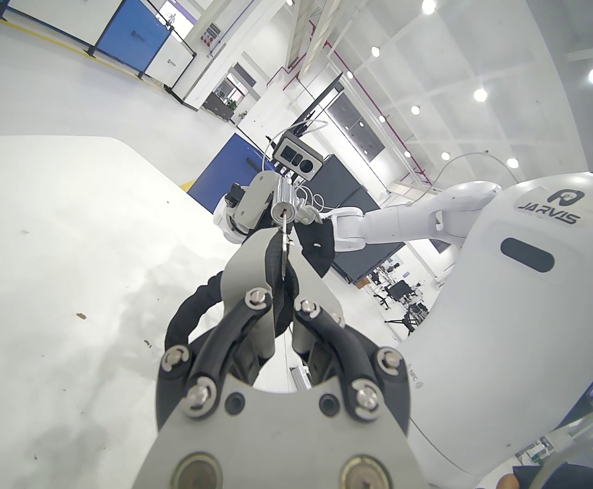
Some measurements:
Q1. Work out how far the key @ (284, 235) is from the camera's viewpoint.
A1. 0.135m.

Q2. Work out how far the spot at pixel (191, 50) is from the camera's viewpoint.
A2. 4.148m.

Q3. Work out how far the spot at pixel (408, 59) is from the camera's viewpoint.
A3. 3.931m.

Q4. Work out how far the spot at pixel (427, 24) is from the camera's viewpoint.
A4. 3.106m.

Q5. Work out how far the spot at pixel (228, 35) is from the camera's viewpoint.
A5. 4.088m.

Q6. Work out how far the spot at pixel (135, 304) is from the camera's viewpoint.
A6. 0.305m.

